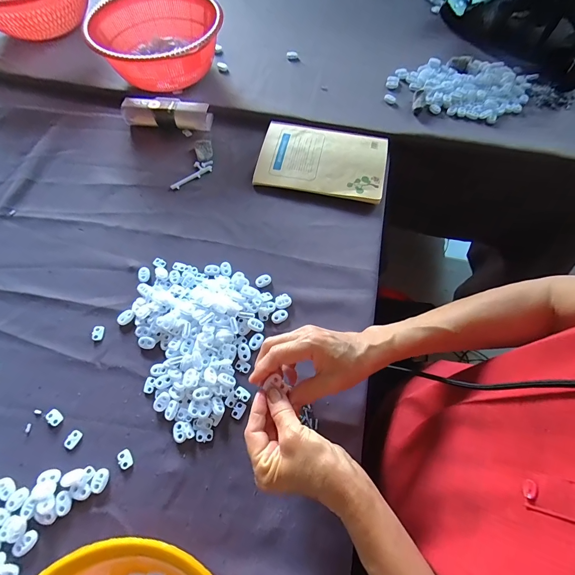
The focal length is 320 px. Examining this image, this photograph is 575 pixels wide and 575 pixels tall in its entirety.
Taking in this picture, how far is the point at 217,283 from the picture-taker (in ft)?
1.443

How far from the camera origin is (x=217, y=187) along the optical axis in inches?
20.77

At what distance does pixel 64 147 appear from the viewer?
57.2 cm

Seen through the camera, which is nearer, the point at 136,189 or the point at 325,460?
the point at 325,460

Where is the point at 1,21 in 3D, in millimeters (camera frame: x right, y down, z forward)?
(-579, -540, 643)

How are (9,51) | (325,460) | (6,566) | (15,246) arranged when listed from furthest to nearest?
(9,51), (15,246), (6,566), (325,460)

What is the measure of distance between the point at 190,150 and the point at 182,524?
0.542 metres

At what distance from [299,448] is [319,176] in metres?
0.405

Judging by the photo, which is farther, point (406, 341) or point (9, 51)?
point (9, 51)

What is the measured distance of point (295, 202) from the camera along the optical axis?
51.1 centimetres

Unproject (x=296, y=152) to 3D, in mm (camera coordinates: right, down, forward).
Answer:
(15, -228, 535)

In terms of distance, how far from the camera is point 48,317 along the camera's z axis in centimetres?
43.0

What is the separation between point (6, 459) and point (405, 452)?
1.467 ft

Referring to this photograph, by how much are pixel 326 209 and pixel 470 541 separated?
422 mm

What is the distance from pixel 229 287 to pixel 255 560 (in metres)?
0.300

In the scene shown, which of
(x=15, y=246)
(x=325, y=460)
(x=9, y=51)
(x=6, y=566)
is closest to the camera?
(x=325, y=460)

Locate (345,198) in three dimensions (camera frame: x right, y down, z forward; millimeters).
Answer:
(93, -142, 507)

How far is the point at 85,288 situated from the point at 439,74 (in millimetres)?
733

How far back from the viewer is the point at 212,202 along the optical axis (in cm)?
51.4

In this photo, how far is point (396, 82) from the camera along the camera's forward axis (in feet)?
2.008

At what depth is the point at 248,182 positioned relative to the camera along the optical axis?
0.529 metres

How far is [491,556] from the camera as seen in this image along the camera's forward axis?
0.749 feet

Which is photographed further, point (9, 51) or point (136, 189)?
point (9, 51)
